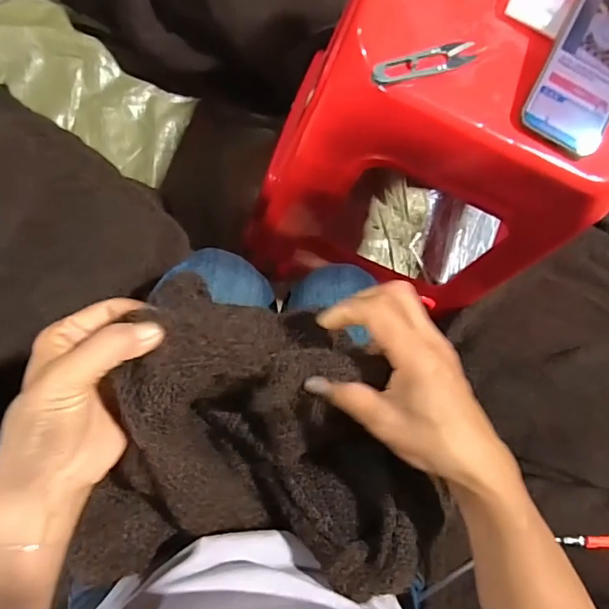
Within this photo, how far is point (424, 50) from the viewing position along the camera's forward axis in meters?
0.43

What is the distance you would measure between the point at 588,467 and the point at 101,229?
2.346ft

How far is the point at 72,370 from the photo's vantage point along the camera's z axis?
24.5 centimetres

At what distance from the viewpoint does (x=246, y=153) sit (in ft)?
3.10

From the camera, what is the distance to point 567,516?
692mm

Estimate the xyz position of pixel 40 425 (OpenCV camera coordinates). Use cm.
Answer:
(-13.9, 6.5, 24.4)

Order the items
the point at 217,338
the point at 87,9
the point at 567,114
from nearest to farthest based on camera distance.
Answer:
the point at 217,338, the point at 567,114, the point at 87,9

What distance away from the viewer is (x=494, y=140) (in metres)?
0.45

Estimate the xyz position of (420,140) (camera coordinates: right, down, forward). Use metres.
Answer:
(0.112, -0.155, 0.476)

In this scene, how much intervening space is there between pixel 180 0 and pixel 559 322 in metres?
0.77

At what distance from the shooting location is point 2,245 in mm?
460

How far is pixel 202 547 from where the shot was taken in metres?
0.36

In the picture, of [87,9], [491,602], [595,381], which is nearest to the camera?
[491,602]

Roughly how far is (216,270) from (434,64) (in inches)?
10.45

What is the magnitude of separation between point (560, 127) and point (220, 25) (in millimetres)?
581

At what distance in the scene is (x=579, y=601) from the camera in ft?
1.00

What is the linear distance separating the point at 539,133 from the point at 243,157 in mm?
620

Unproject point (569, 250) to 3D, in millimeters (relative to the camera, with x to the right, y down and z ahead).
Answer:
(504, -96, 910)

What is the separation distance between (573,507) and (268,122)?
830 mm

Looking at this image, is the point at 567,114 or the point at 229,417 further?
the point at 567,114

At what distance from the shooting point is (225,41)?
0.81 metres

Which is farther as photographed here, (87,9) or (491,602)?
(87,9)

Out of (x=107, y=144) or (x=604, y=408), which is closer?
(x=604, y=408)
